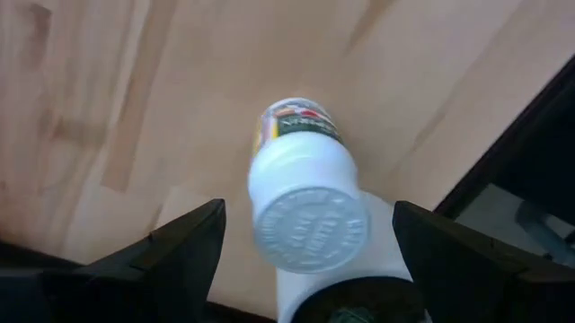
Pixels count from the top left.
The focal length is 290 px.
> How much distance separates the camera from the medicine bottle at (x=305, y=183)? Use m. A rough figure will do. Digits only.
0.12
